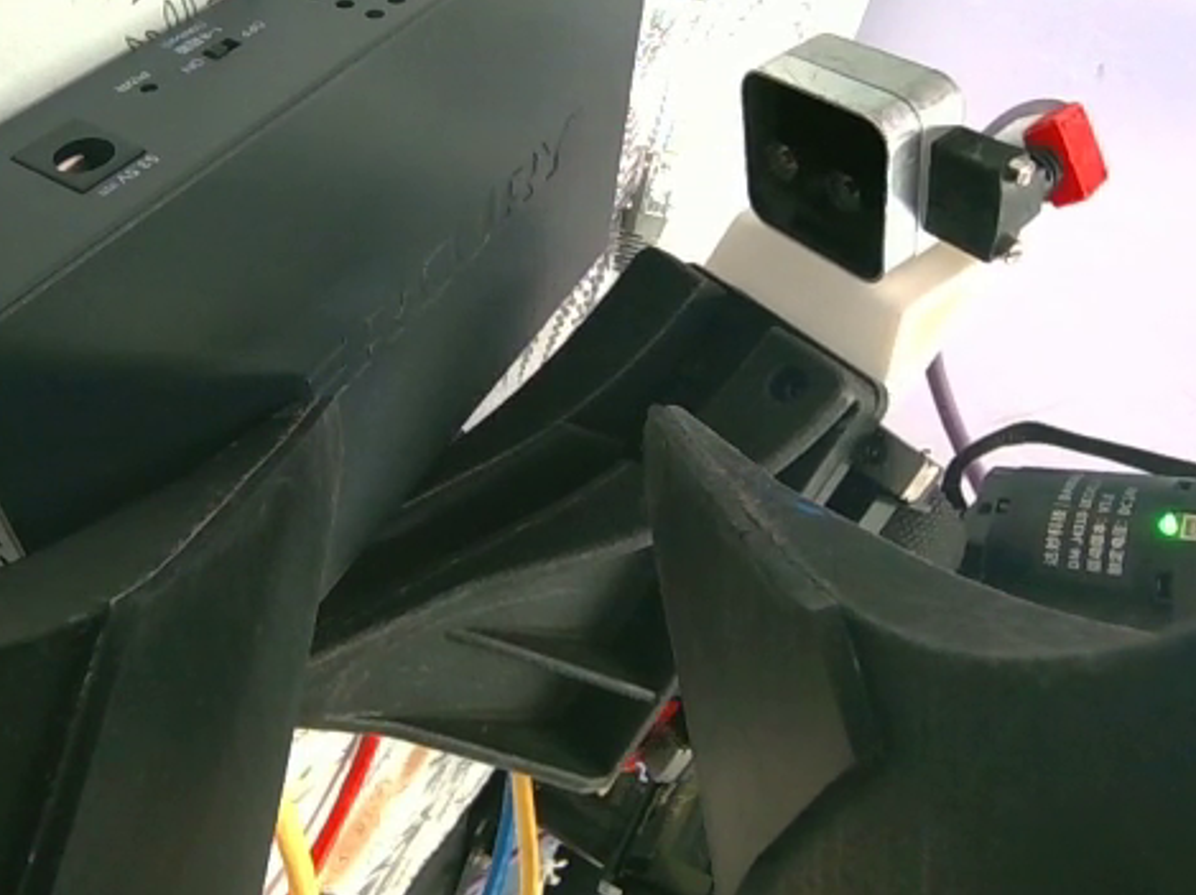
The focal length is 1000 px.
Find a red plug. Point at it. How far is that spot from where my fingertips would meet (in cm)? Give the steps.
Where the fingertips would meet: pixel (483, 424), depth: about 14.9 cm
Red plug: pixel (1064, 133), depth: about 19.5 cm
Ahead = object depth - fingertip depth = 19.5 - 14.9 = 4.6 cm
Right of the fingertips: about 11.4 cm
Down from the fingertips: about -5.1 cm
Distance = sqrt(ahead^2 + right^2 + down^2) = sqrt(4.6^2 + 11.4^2 + (-5.1)^2) = 13.3 cm
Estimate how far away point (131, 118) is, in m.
0.12
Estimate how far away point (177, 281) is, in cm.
11.2
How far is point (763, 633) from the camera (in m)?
0.09
